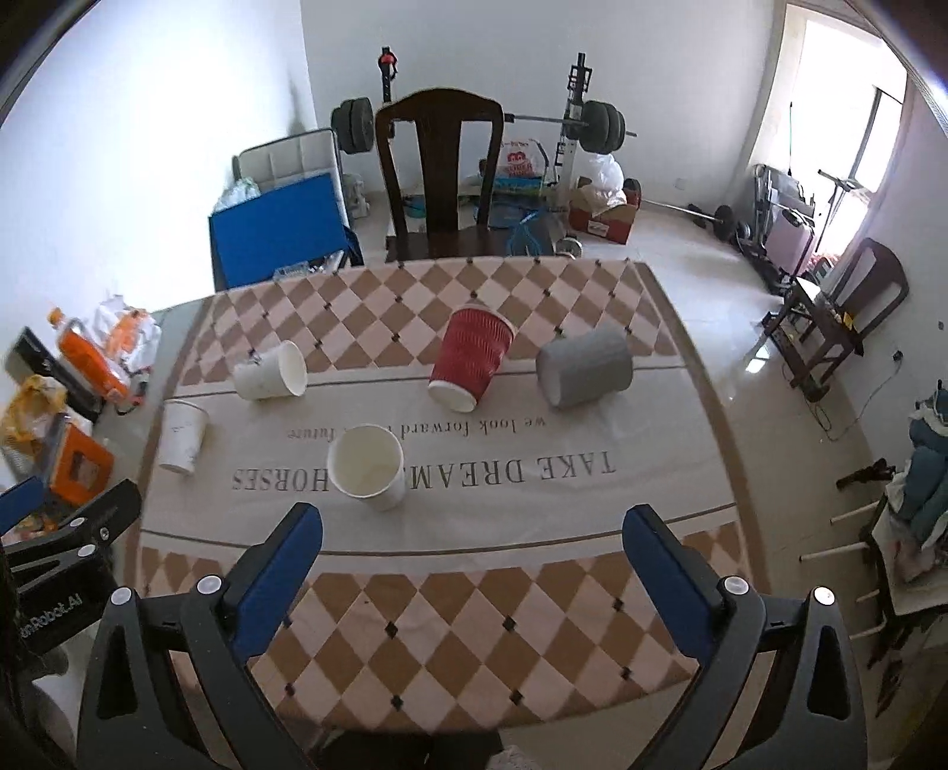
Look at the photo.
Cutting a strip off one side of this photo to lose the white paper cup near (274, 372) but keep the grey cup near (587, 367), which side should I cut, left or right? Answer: Left.
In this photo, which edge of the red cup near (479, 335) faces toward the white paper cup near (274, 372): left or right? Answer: Left.
